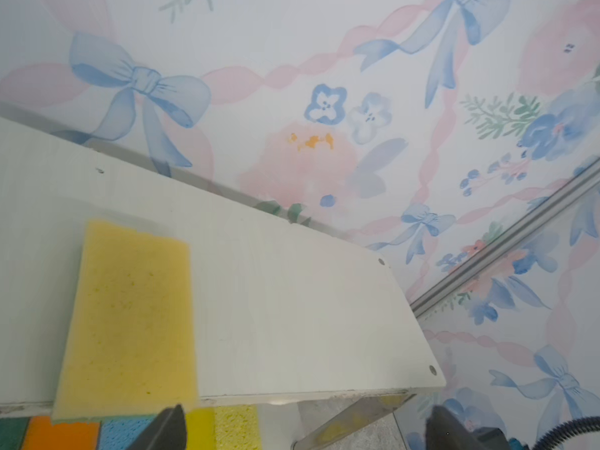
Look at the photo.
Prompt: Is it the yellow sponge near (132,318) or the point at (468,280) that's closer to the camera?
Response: The yellow sponge near (132,318) is closest.

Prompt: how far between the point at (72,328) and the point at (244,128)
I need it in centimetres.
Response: I get 32.9 centimetres.

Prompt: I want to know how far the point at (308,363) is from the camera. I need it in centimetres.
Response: Estimated at 29.4 centimetres.

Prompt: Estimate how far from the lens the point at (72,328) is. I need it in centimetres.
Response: The depth is 18.5 centimetres.

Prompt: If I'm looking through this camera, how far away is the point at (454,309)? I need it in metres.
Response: Looks like 0.871 metres.

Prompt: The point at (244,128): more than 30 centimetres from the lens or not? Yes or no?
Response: Yes

